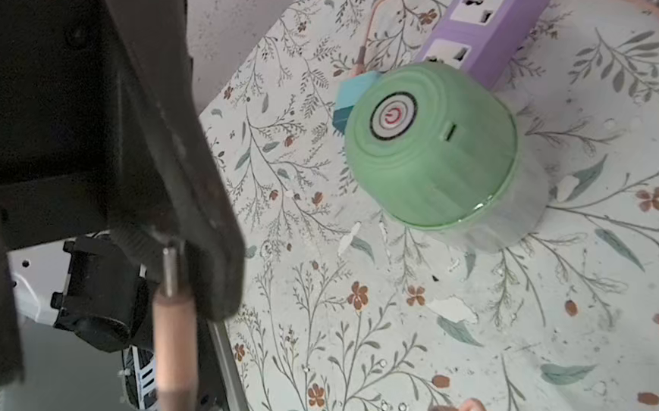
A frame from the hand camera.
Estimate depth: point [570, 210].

0.364 m.

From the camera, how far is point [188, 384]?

0.081 m.

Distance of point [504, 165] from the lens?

0.318 m.

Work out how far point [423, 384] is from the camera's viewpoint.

0.376 m.

